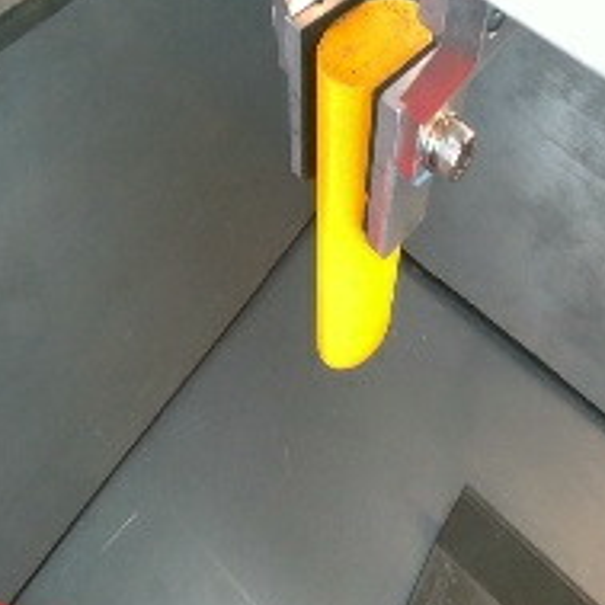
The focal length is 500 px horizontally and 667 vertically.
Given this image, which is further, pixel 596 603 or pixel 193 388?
pixel 193 388

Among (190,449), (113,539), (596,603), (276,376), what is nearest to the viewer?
(596,603)

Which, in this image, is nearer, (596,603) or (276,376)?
(596,603)

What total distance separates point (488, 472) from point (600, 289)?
140 mm

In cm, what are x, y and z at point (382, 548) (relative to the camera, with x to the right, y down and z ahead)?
(5.8, 13.2, 35.9)

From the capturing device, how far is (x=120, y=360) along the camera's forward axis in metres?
0.368

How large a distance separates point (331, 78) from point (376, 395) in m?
0.305

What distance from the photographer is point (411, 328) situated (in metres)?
0.431

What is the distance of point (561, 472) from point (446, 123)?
34.7cm

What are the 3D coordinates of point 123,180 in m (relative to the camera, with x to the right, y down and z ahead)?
(-0.128, -0.065, 0.361)

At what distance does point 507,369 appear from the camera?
417 mm

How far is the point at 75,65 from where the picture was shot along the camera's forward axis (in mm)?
338

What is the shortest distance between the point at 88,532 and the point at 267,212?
0.755 ft

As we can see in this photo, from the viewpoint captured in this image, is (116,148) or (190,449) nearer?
(116,148)

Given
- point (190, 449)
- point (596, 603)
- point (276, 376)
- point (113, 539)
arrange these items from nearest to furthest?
point (596, 603) → point (113, 539) → point (190, 449) → point (276, 376)

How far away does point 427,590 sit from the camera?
13.46 inches

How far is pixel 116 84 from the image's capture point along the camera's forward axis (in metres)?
0.354

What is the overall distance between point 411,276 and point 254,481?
194 millimetres

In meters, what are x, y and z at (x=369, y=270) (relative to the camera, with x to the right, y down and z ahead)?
(0.022, -0.008, 0.160)

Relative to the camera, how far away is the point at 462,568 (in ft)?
1.140

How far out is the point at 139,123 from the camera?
0.365m

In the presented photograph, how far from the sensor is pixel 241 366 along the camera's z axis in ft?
1.358

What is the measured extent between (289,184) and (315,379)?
0.441ft
